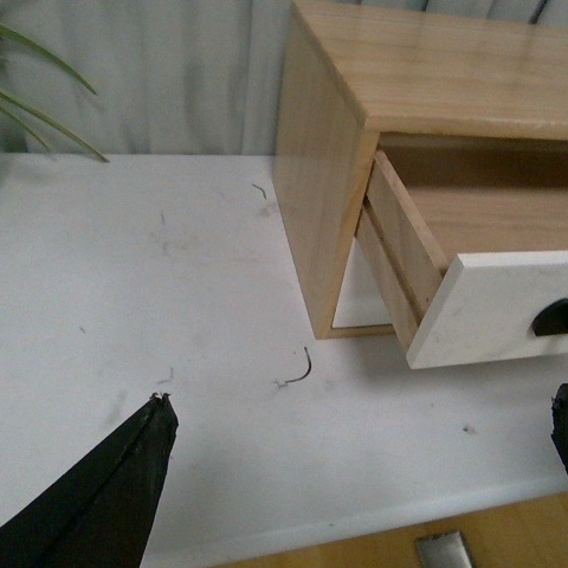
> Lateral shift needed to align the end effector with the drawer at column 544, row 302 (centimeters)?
11.0 centimeters to the right.
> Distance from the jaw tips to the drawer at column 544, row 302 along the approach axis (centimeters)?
12.3 centimeters.
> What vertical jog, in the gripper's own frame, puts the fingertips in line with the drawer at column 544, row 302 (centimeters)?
5.3 centimeters down.
